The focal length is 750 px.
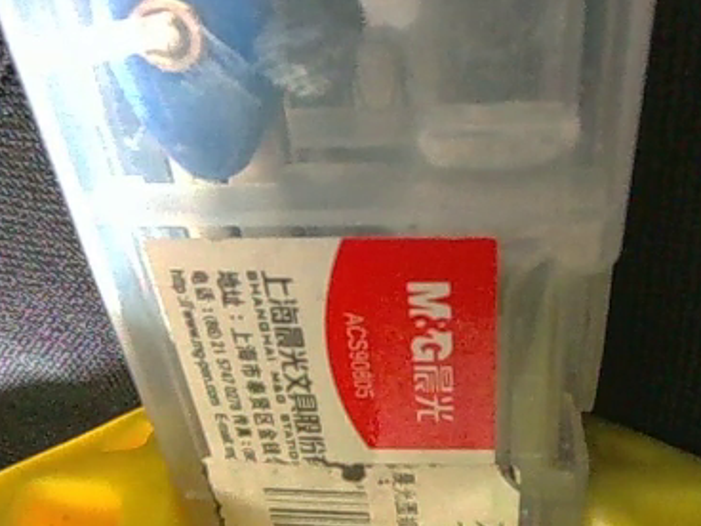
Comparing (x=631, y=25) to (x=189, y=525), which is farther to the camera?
(x=189, y=525)

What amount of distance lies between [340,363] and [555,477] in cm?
2.3

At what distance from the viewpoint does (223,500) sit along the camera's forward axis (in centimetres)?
7.6

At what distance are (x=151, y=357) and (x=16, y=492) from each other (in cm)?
2.0

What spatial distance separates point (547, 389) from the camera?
0.065 metres

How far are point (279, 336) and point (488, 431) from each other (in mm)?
21

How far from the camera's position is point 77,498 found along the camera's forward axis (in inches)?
2.99

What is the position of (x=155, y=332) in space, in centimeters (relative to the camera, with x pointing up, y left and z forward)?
(-0.6, 1.7, 6.6)

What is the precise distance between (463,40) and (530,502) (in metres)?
0.045

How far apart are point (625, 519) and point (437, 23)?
0.154 feet

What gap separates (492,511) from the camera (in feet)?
0.242

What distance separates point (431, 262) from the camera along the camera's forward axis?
5.9 centimetres

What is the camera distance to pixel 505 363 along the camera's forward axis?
64 millimetres

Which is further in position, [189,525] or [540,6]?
[189,525]

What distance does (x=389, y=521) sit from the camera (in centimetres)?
7.6

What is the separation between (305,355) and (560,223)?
0.024 meters

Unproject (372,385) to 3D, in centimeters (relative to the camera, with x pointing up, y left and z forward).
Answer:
(-1.1, -0.2, 6.7)

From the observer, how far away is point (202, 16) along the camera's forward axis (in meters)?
0.050

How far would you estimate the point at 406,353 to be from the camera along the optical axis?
64 mm

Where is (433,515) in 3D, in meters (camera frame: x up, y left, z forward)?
(-0.024, -0.008, 0.075)
